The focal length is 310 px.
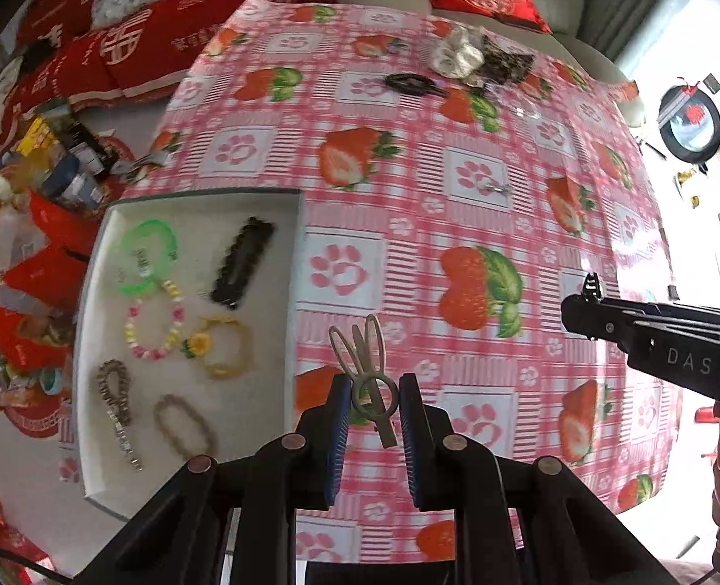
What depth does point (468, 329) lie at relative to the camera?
0.250m

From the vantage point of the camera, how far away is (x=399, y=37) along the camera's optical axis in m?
0.371

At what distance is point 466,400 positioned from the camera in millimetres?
235

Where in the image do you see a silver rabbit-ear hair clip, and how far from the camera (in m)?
(367, 378), 0.123 m

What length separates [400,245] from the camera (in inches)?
10.51

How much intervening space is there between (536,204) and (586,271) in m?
0.094

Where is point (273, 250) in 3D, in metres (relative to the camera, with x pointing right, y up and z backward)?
(-0.073, 0.036, -0.253)

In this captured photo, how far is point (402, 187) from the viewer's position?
0.283 metres

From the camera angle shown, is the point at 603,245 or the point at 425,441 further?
the point at 603,245

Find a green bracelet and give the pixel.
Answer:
(146, 256)

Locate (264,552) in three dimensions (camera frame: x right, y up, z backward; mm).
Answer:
(-17, -45, -38)

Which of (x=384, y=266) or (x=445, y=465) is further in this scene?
(x=384, y=266)

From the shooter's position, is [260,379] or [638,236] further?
[638,236]

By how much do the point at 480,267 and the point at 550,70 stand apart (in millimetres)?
490

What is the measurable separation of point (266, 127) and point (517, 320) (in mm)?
326

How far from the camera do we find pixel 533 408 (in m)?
0.233

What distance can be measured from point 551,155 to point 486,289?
0.229m

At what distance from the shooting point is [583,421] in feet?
0.753

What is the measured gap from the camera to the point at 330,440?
0.077 m
